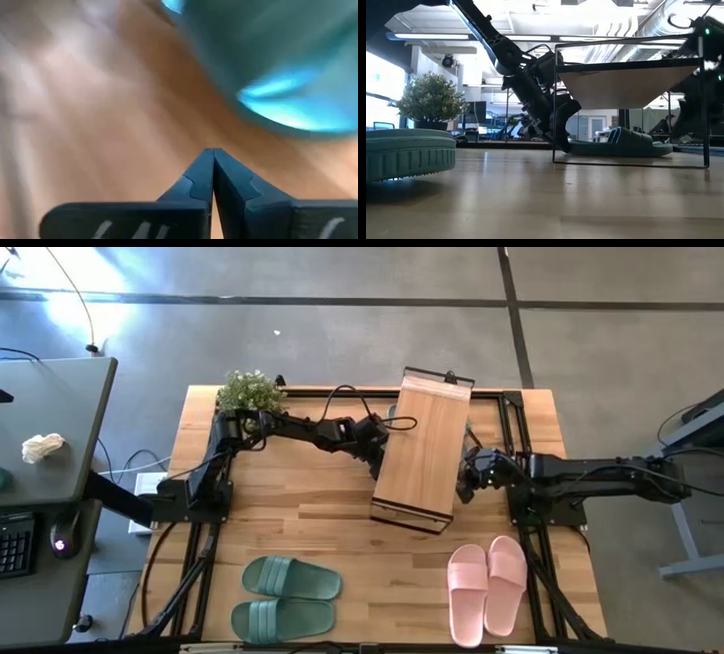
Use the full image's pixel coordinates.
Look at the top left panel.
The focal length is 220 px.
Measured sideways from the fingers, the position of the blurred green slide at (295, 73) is 0.06 meters to the right.
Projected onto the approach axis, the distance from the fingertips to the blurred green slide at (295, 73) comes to 0.06 meters.
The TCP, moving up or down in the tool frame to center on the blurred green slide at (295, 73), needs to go 0.03 meters up.
